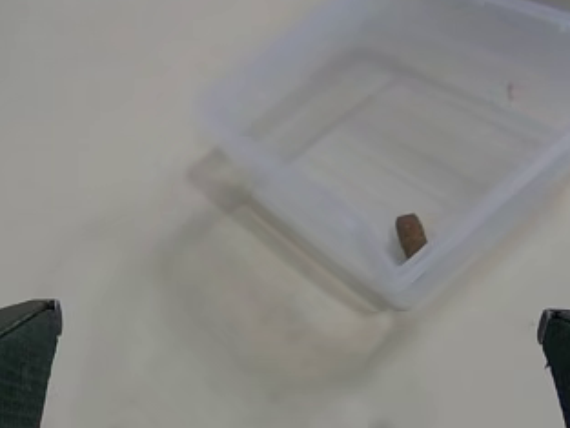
please estimate depth for the spot at pixel (x=425, y=417)
[A] 7.9 inches [B] 11.6 inches [C] 5.3 inches [D] 3.6 inches
A

What distance separates the spot at pixel (x=558, y=155) from the spot at pixel (x=425, y=417)?
[A] 2.2 inches [B] 5.9 inches [C] 3.6 inches [D] 9.5 inches
C

Estimate the distance between the camera and the spot at pixel (x=365, y=297).
[A] 9.3 inches [B] 6.4 inches
A

Along the viewing direction, how far away is the spot at pixel (x=303, y=161)?
[A] 11.4 inches [B] 7.0 inches
A

camera to the spot at pixel (x=558, y=155) distance pls
[A] 30.3 inches [B] 4.9 inches [C] 9.0 inches [D] 16.5 inches
C

